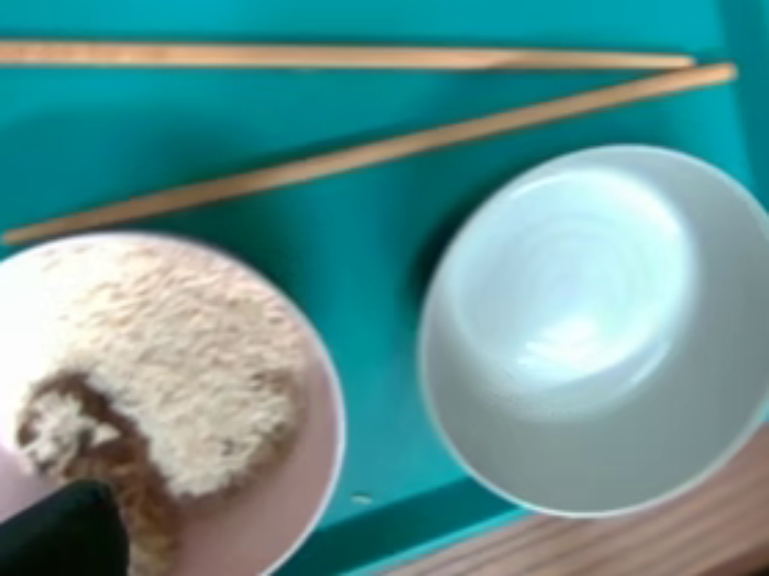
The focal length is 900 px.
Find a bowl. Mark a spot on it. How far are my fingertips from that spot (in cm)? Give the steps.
Where the fingertips would meet: pixel (475, 532), depth ≈ 9.5 cm
Bowl: pixel (607, 318), depth ≈ 31.7 cm
Ahead = object depth - fingertip depth = 31.7 - 9.5 = 22.2 cm
Right of the fingertips ≈ 4.4 cm
Down from the fingertips ≈ 0.2 cm
Distance = √(ahead² + right² + down²) = √(22.2² + 4.4² + 0.2²) = 22.6 cm
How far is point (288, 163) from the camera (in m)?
0.285
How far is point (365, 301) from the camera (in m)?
0.301
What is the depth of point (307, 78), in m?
0.281
